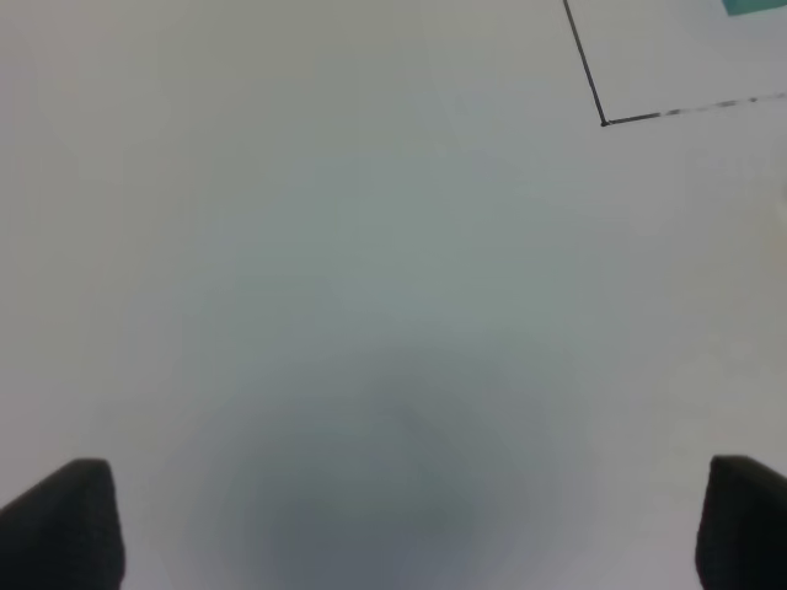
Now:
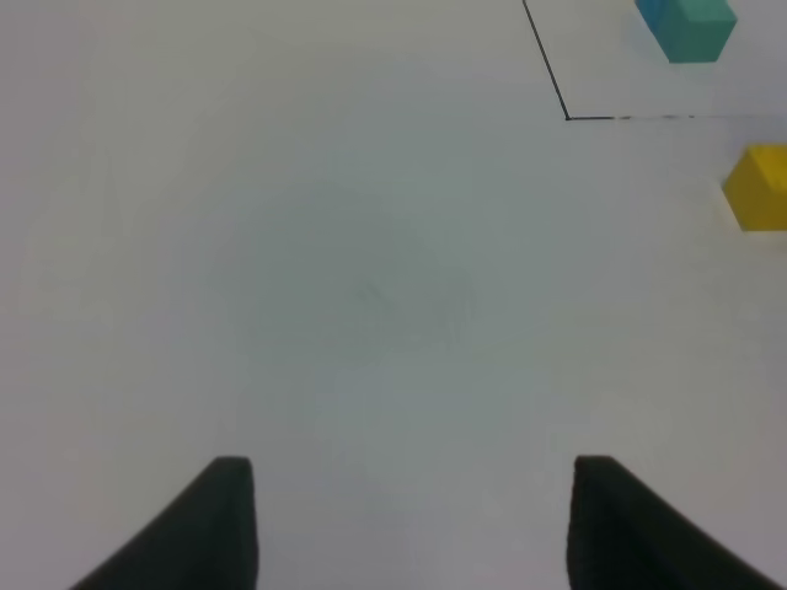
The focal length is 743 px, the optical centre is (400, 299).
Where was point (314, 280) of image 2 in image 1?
[328, 396]
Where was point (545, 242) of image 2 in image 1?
[579, 310]
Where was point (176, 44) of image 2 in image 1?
[129, 70]
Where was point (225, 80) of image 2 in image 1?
[193, 118]
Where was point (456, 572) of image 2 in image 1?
out of view
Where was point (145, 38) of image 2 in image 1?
[92, 66]
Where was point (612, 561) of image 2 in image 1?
on the gripper
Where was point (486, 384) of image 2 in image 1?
[525, 511]
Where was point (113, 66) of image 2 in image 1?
[63, 116]
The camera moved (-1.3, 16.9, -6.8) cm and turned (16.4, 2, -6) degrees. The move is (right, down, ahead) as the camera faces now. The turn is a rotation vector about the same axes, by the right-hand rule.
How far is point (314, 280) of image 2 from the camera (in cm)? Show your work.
In image 1: (328, 396)
Lens distortion: small
With the camera's turn undone = (328, 396) rotated by (-16.4, -2, 6) degrees = (272, 617)
Disparity in y = 617 - 280 = 337 px
Pixels from centre = 617 - 299 = 318 px
Depth = (focal length × move down - pixels from centre × move ahead) / disparity = (743 × 16.9 - 318 × (-6.8)) / 337 = (12556.7 - (-2162.4)) / 337 = 14719.1 / 337 = 43.7 cm
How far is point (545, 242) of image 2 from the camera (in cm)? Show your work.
In image 1: (579, 310)
Lens distortion: small
With the camera's turn undone = (579, 310) rotated by (-16.4, -2, 6) degrees = (546, 547)
Disparity in y = 547 - 242 = 305 px
Pixels from centre = 547 - 299 = 248 px
Depth = (focal length × move down - pixels from centre × move ahead) / disparity = (743 × 16.9 - 248 × (-6.8)) / 305 = (12556.7 - (-1686.4)) / 305 = 14243.1 / 305 = 46.7 cm
